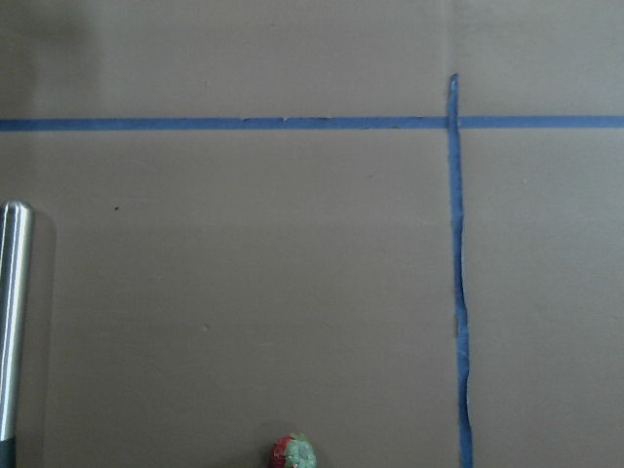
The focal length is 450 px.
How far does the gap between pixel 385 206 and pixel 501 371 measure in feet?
0.50

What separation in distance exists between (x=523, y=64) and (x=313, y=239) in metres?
0.22

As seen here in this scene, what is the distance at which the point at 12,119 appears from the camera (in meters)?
0.35

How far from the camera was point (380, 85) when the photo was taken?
359 millimetres

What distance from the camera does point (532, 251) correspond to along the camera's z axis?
13.81 inches

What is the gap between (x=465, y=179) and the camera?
1.162 ft

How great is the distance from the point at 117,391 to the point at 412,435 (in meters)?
0.22

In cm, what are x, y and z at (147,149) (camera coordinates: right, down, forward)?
(-12.8, -6.8, 35.2)

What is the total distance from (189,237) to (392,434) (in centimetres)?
21.3

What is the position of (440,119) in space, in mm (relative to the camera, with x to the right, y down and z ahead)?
(101, -93, 358)

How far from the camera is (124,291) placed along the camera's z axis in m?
0.34

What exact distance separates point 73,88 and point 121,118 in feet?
0.15

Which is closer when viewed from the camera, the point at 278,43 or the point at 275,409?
the point at 275,409

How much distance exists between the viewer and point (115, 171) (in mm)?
350

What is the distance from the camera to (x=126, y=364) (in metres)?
0.34

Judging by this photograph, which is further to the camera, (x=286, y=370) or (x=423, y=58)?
(x=423, y=58)

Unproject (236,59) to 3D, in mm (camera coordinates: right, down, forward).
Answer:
(-60, -140, 359)

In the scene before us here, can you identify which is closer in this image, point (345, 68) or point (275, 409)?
point (275, 409)

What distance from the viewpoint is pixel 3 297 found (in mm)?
322

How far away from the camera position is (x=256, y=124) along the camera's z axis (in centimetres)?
35.5

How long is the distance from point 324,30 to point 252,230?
0.557 ft
